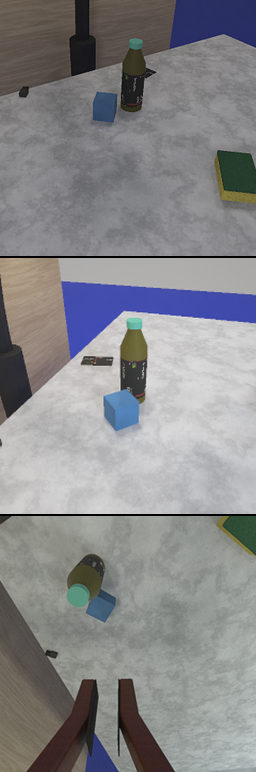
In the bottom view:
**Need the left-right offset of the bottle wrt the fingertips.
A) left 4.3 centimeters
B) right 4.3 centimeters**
A) left 4.3 centimeters

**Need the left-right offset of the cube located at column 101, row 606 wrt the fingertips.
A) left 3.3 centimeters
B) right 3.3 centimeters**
A) left 3.3 centimeters

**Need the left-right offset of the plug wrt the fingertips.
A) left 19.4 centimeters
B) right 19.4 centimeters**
A) left 19.4 centimeters

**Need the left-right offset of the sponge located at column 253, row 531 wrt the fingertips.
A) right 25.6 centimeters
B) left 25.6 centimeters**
A) right 25.6 centimeters

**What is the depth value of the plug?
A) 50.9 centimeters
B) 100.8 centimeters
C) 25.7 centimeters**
A) 50.9 centimeters

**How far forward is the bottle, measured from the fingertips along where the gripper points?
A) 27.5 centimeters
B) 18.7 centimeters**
B) 18.7 centimeters

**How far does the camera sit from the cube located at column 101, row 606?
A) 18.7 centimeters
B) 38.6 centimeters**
B) 38.6 centimeters

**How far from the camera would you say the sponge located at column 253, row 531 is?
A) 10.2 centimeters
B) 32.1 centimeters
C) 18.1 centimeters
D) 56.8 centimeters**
B) 32.1 centimeters

